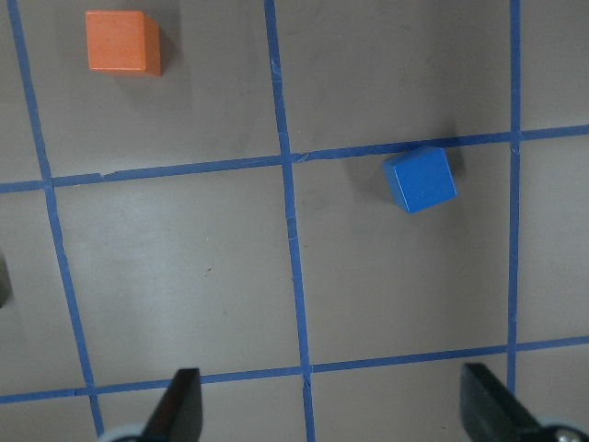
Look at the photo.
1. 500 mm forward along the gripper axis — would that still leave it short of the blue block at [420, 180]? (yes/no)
no
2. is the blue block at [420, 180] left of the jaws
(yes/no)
no
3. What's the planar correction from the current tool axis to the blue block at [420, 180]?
102 mm to the right / 74 mm up
